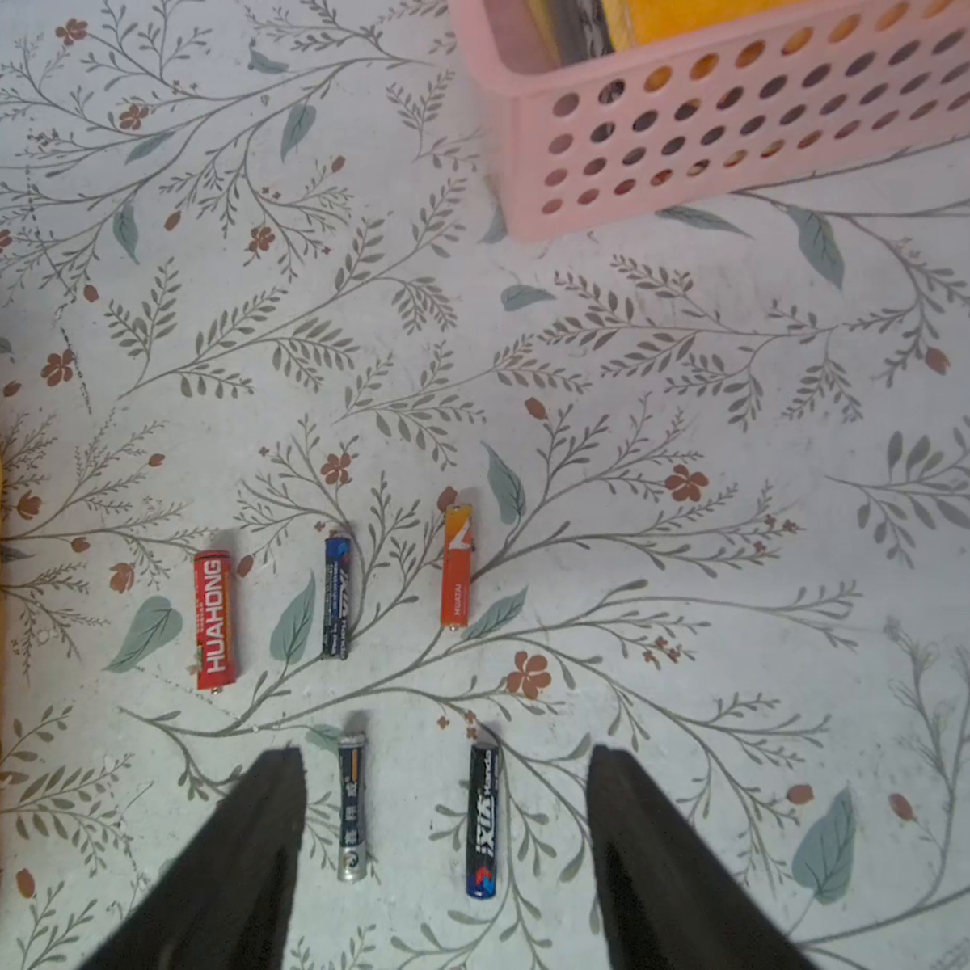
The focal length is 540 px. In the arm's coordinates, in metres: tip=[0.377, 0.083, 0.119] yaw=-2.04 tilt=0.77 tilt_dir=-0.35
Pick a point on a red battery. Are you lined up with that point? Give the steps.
Red battery: pixel (216, 604)
Going straight down, the gripper lands at: (480, 718)
Error right in the image ≈ -0.097 m
Error up in the image ≈ 0.037 m
Image right, in the arm's axes = (cos(yaw), sin(yaw)) = (cos(-2.04), sin(-2.04)) = (-0.452, -0.892)
Image up, in the arm's axes = (-sin(yaw), cos(yaw)) = (0.892, -0.452)
Move = error right × image right + error up × image up = -0.097 × (-0.452, -0.892) + 0.037 × (0.892, -0.452) = (0.077, 0.070) m
Target = tip + move = (0.377, 0.083) + (0.077, 0.070) = (0.454, 0.153) m
Length of the move = √(0.077² + 0.070²) = 0.104 m
Lined up (within 0.02 m)? 0.104 ≥ 0.02, so no
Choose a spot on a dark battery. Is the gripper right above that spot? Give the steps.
Dark battery: pixel (339, 543)
Going straight down, the gripper lands at: (480, 718)
Error right in the image ≈ -0.052 m
Error up in the image ≈ 0.059 m
Image right, in the arm's axes = (cos(yaw), sin(yaw)) = (cos(-2.04), sin(-2.04)) = (-0.452, -0.892)
Image up, in the arm's axes = (-sin(yaw), cos(yaw)) = (0.892, -0.452)
Move = error right × image right + error up × image up = -0.052 × (-0.452, -0.892) + 0.059 × (0.892, -0.452) = (0.076, 0.020) m
Target = tip + move = (0.377, 0.083) + (0.076, 0.020) = (0.453, 0.103) m
Length of the move = √(0.076² + 0.020²) = 0.079 m
Lined up (within 0.02 m)? 0.079 ≥ 0.02, so no
